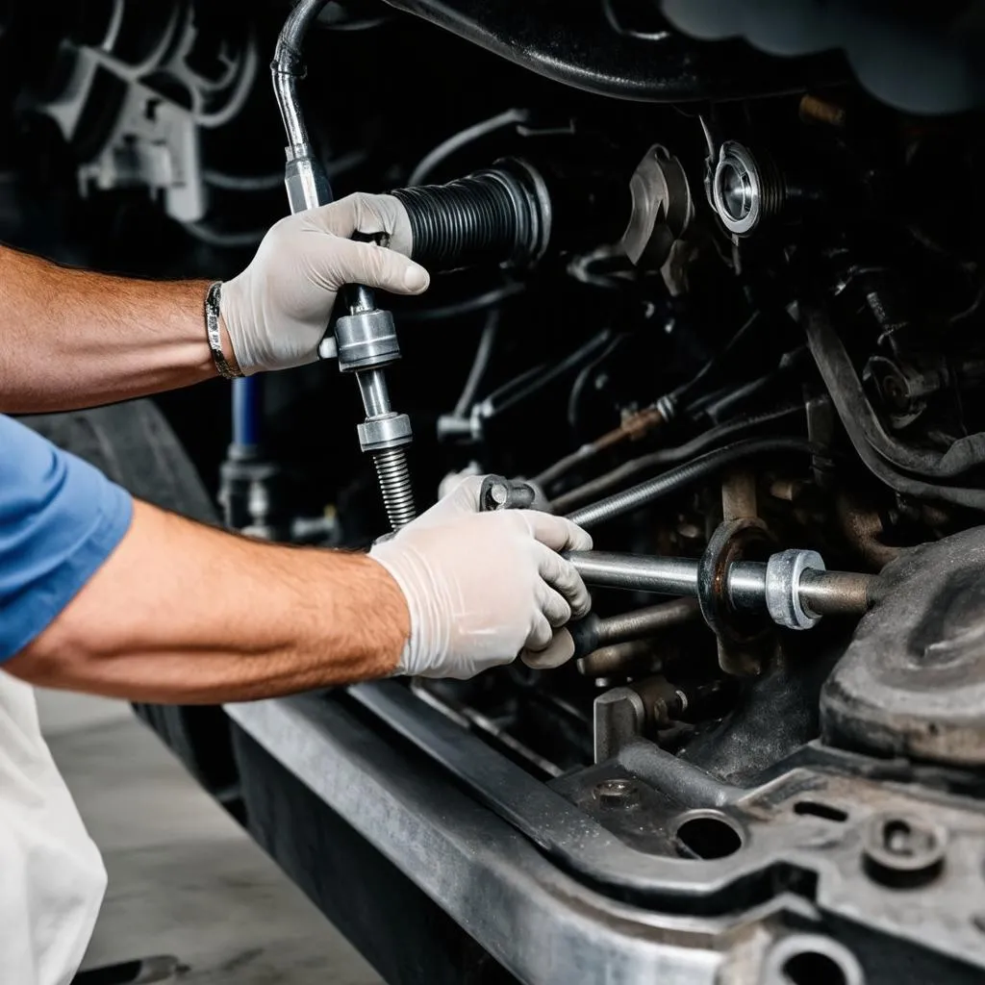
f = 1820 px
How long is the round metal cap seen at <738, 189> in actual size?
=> ~0.07 meters
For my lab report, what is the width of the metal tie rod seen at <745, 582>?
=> ~0.03 meters
